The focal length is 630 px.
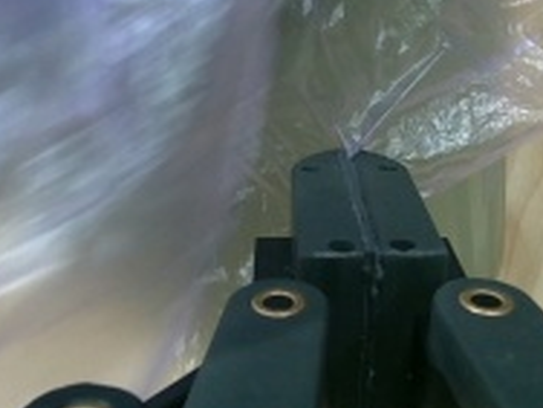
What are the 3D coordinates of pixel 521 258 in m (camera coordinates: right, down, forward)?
(0.106, 0.023, 0.262)

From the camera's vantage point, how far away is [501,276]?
261 mm

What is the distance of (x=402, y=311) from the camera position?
0.279 ft

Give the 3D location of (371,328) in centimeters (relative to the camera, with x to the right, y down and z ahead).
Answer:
(1.4, 1.7, 8.5)

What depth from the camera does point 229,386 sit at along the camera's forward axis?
6.4 centimetres

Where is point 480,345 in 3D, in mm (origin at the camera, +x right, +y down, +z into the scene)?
(23, 15, 68)

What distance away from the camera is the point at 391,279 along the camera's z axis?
0.275ft

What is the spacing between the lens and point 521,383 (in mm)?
62

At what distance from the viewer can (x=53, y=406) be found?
0.06 meters

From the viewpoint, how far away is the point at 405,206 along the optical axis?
0.10 meters

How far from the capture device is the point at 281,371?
0.07m

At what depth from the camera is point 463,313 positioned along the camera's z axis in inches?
2.91
